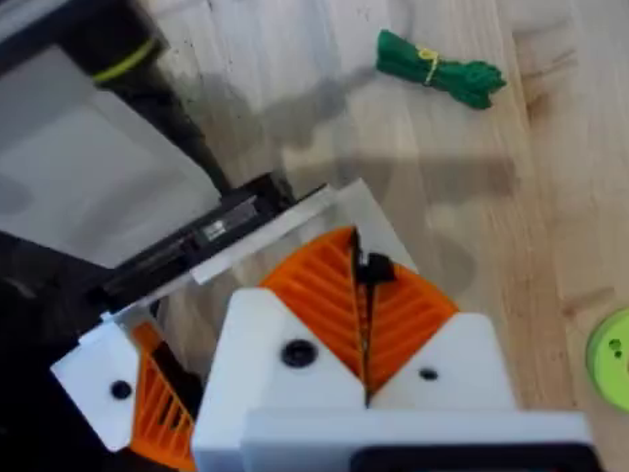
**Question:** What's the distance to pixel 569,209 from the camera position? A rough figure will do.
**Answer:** Roughly 0.38 m

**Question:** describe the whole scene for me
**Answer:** A gripper with white bodies and ribbed orange fingers fills the lower part of the view, above a pale wood surface with shadows on it. A dark green bundle with a yellow tie lies near the top right, and a lime green round thing is cut off by the right edge. The left side has dark equipment and a pale grey panel.

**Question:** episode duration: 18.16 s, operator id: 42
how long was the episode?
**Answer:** The episode lasted 18.16 s.

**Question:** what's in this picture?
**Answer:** A white and orange gripper over a light wooden surface, with a dark green bundle tied in yellow and part of a lime green round object at the right edge.

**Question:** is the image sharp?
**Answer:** Not very, it's a bit soft and blurry overall.

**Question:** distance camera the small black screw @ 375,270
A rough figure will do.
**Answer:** Roughly 0.18 m

